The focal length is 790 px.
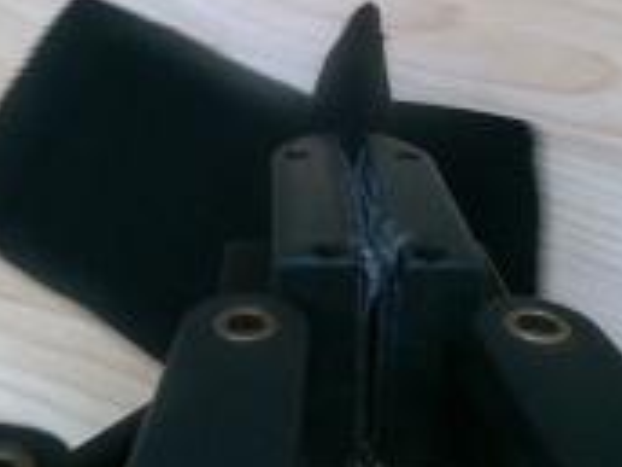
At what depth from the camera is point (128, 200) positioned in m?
0.191

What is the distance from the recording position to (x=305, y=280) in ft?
0.262

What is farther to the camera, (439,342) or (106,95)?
(106,95)

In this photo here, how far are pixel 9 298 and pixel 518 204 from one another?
12.3 centimetres

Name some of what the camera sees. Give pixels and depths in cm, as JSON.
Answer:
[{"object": "short sock", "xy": [226, 182], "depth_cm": 19.0}]

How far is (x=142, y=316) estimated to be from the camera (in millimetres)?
182

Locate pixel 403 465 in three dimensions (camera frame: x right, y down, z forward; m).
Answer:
(0.010, 0.024, 0.086)

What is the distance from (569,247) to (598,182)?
18 millimetres

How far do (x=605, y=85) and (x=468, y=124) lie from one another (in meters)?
0.036

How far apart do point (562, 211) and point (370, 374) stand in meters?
0.113

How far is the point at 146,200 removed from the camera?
0.624ft

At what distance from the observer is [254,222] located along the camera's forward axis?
186mm

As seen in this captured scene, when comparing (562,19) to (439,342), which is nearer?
(439,342)

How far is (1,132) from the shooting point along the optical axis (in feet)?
0.664

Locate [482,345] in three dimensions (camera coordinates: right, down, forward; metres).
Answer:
(0.016, 0.010, 0.074)

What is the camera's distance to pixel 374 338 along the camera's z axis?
85 mm

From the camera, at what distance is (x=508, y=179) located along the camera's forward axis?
186mm

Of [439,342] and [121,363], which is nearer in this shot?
[439,342]
